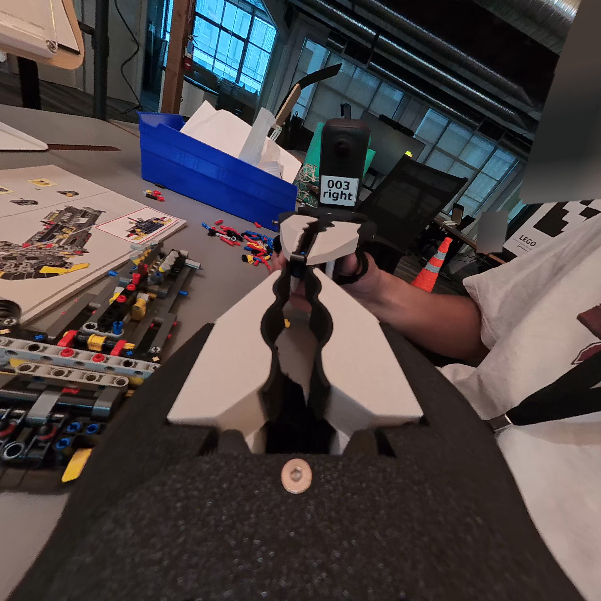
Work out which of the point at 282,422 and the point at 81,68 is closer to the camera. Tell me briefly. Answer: The point at 282,422 sits closer.
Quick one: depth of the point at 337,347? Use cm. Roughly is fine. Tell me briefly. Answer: Depth: 9 centimeters.
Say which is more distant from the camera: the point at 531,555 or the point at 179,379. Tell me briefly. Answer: My answer is the point at 179,379.
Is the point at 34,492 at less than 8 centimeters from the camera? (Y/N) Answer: N.
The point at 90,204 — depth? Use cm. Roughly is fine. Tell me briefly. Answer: It's about 32 centimeters away.
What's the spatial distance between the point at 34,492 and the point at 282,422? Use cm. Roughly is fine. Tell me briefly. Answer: roughly 14 centimeters
